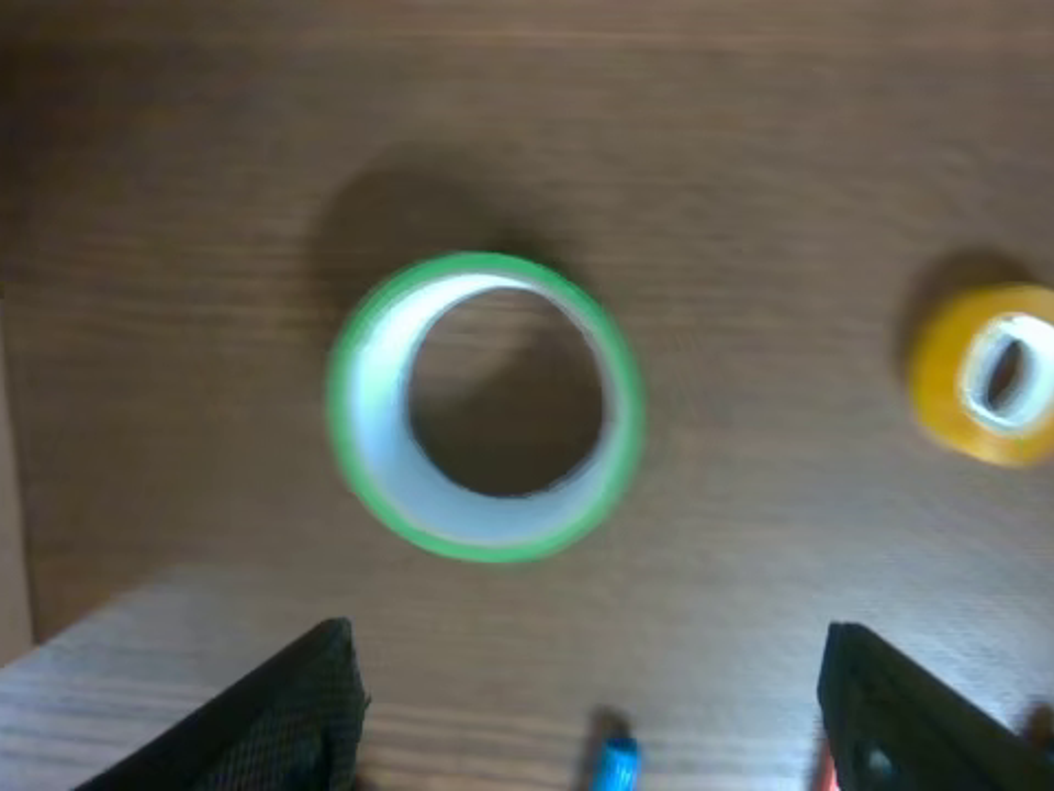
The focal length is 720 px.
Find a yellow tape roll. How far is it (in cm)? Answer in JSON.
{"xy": [1013, 427], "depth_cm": 23.2}
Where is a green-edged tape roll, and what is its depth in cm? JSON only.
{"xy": [473, 526], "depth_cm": 22.3}
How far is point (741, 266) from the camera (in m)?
0.25
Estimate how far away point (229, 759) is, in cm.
6.2
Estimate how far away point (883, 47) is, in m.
0.24
